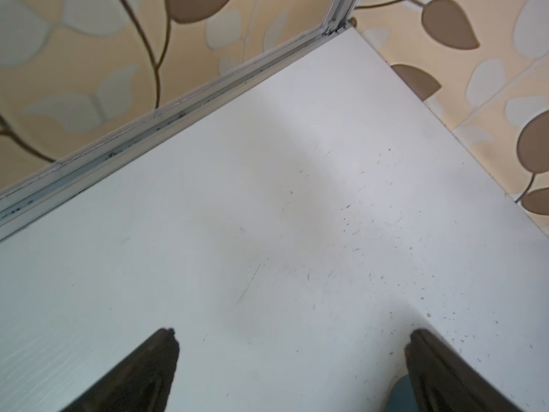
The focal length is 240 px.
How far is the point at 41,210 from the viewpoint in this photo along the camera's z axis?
253 millimetres

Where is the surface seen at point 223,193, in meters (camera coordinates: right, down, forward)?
(-0.057, -0.013, 0.280)

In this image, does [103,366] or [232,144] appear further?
[232,144]

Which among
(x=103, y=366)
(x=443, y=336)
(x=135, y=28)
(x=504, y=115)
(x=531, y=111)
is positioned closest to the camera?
(x=103, y=366)

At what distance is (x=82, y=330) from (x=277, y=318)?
0.551 feet

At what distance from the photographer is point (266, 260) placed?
27.0 centimetres

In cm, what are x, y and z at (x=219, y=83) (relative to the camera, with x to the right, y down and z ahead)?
(-8.4, -17.7, 38.0)

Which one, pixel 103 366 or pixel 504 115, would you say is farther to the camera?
pixel 504 115

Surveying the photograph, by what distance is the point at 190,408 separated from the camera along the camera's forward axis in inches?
8.46

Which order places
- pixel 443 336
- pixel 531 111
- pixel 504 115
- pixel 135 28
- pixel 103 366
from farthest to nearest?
pixel 504 115 → pixel 531 111 → pixel 443 336 → pixel 135 28 → pixel 103 366

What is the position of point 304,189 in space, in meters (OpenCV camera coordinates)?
(0.039, -0.020, 0.312)

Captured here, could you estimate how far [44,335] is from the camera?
0.683ft

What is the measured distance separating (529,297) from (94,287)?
0.599 m

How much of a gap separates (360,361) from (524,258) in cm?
38.0

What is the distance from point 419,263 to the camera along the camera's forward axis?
0.326 m

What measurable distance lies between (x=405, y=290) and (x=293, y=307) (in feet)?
0.520

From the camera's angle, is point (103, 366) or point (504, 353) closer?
point (103, 366)

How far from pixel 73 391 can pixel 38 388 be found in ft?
0.078

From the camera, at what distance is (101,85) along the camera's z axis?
0.825 ft

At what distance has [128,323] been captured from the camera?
224 millimetres

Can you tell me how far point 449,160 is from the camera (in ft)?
1.375

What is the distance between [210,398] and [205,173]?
205 mm

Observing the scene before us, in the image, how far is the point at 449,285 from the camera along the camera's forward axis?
1.078 feet
